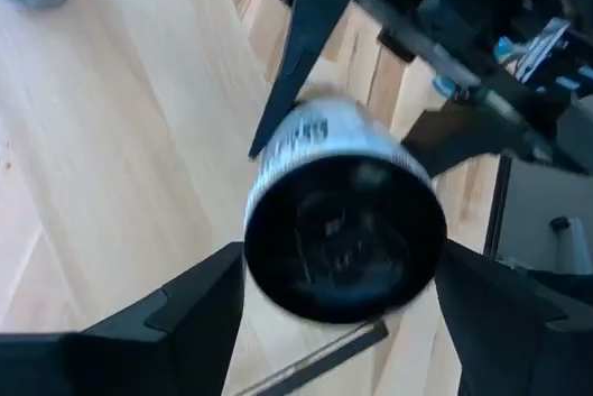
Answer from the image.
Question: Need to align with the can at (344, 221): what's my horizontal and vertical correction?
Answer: 0.001 meters right; 0.016 meters up

